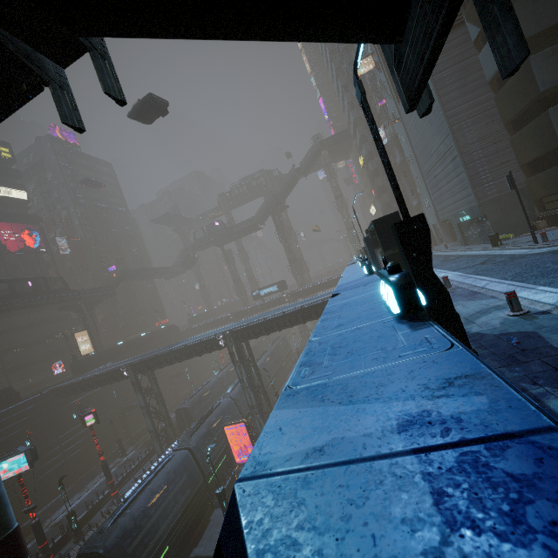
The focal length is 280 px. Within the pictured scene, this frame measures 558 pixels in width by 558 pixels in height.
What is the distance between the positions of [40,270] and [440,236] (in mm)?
64250

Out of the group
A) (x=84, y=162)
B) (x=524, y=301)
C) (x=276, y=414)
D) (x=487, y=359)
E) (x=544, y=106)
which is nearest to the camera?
(x=276, y=414)

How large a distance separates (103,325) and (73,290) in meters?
19.6

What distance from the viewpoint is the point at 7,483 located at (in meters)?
29.5

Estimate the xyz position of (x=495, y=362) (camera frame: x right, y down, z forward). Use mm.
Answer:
(3968, 1525, 5109)

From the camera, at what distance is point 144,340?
5372cm

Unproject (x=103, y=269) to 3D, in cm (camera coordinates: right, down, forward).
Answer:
(-3890, -203, 6178)

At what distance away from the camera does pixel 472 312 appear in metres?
8.06

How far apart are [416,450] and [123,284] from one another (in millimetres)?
74807

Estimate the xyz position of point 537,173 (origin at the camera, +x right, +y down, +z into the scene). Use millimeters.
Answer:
(16837, -6843, 18172)

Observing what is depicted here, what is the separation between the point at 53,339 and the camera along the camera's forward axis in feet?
163

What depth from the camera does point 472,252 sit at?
19.8m

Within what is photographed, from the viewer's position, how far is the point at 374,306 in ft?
12.1

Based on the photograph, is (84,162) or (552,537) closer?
(552,537)

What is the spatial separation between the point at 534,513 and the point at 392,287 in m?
1.99

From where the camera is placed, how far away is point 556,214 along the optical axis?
17.1m

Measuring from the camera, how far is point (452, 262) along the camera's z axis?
18406 mm

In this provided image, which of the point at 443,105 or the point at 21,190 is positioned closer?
the point at 443,105

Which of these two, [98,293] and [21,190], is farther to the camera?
[21,190]

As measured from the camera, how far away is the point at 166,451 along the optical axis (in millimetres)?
32750

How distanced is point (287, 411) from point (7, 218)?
66.8 metres

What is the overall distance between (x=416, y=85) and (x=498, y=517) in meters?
4.90

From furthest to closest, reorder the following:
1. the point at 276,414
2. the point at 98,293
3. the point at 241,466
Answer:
the point at 98,293, the point at 241,466, the point at 276,414
